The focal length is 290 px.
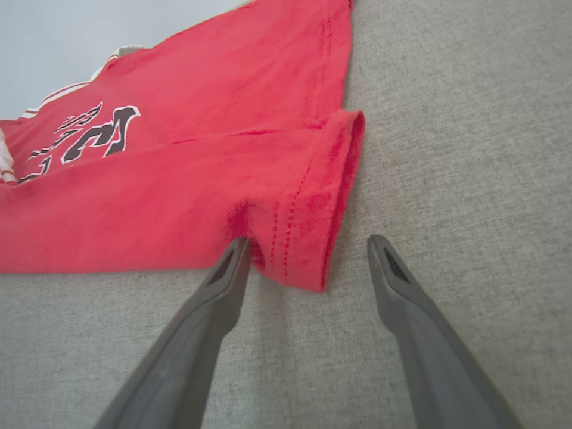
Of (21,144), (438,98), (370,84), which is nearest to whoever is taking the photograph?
(438,98)

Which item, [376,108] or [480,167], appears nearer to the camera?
[480,167]

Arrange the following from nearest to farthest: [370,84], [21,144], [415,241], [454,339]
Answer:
[454,339] < [415,241] < [370,84] < [21,144]

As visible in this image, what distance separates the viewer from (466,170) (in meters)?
0.102

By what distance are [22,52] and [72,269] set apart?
620 mm

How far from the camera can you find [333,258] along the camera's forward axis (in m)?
0.110

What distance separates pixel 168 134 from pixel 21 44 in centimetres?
59.3

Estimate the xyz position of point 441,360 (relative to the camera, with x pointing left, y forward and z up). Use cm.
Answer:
(-3.4, 5.8, -3.2)

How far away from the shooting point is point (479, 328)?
79 millimetres

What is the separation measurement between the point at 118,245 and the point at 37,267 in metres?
0.072

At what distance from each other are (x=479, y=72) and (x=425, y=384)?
129 mm

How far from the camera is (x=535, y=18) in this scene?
4.90 inches

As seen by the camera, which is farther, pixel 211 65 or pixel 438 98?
pixel 211 65

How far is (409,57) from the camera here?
144 millimetres

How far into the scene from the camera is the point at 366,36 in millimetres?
169

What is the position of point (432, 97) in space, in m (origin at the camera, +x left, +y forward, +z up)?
(-0.064, 0.125, 0.051)

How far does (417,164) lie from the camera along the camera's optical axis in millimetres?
112

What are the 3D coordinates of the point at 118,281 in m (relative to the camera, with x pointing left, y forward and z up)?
(0.084, 0.155, -0.034)

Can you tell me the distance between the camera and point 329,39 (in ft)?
0.583

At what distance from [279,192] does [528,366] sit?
97 mm

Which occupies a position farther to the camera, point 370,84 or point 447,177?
point 370,84

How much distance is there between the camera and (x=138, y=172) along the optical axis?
0.556ft

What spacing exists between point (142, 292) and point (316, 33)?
0.179 m
